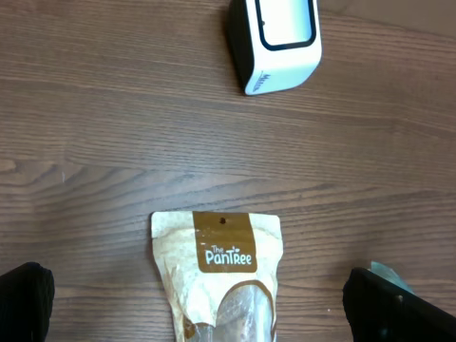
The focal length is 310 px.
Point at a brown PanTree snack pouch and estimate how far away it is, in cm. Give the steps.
Pixel: (217, 248)
Edge pixels: (161, 276), (275, 276)
Size in pixels = 275 − 161 = 114 px
True size ≈ 12.7 cm
Depth = focal length × true size / size in pixels = 310 × 12.7 / 114 = 34.5 cm
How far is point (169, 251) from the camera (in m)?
0.308
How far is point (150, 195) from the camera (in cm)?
34.0
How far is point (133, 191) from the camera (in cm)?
33.6
